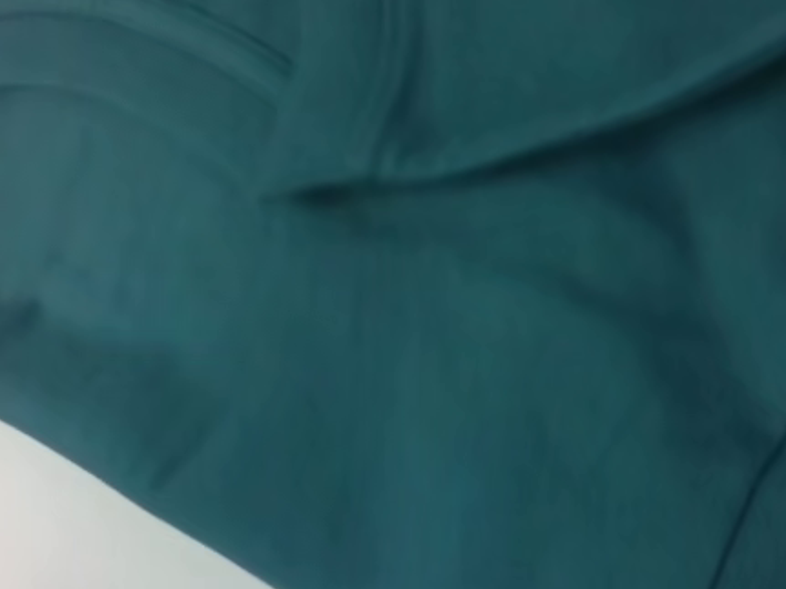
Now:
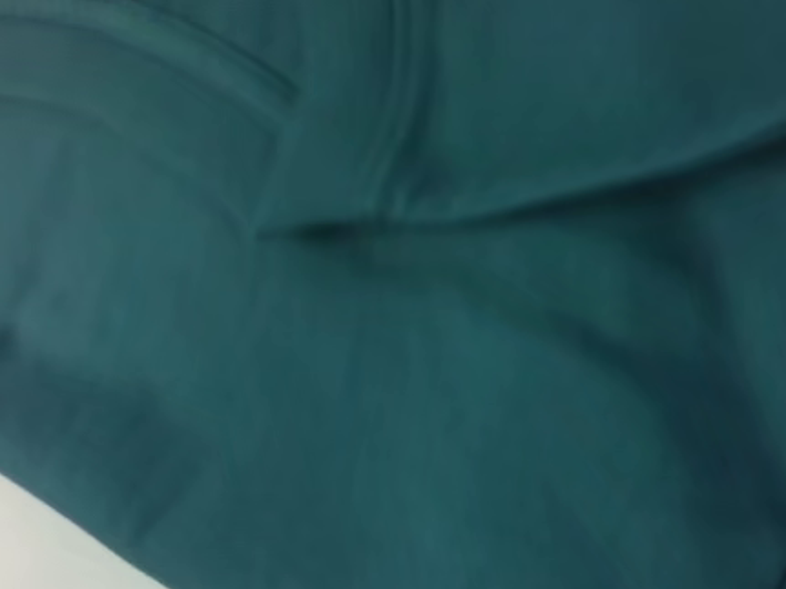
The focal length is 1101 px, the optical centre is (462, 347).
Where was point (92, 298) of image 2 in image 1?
[111, 268]
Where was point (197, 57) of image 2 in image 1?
[204, 40]
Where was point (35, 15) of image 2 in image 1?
[56, 10]
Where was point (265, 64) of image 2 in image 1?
[266, 44]
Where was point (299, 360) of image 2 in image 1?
[301, 314]
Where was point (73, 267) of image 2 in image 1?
[94, 240]
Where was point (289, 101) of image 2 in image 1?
[287, 76]
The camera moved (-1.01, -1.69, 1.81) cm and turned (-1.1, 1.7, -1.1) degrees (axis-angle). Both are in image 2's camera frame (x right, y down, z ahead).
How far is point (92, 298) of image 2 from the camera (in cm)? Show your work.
Same point in image 1: (111, 268)
Lens distortion: small
Without the rotation = (111, 268) rotated by (1.1, -1.7, 1.1) degrees = (76, 239)
Parallax in y = 239 - 298 = -59 px
Pixels from centre = 239 - 347 = -108 px
Depth = (focal length * move down - pixels from centre * move ahead) / parallax = (1101 * (-1.69) - (-108) * 1.81) / (-59) = (-1860.69 - (-195.48)) / (-59) = -1665.21 / (-59) = 28.2 cm
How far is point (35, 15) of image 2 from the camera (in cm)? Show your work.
Same point in image 1: (56, 10)
Lens distortion: small
Without the rotation = (56, 10) rotated by (1.1, -1.7, 1.1) degrees = (23, -25)
Parallax in y = -25 - 15 = -40 px
Pixels from centre = -25 - 347 = -372 px
Depth = (focal length * move down - pixels from centre * move ahead) / parallax = (1101 * (-1.69) - (-372) * 1.81) / (-40) = (-1860.69 - (-673.32)) / (-40) = -1187.37 / (-40) = 29.7 cm
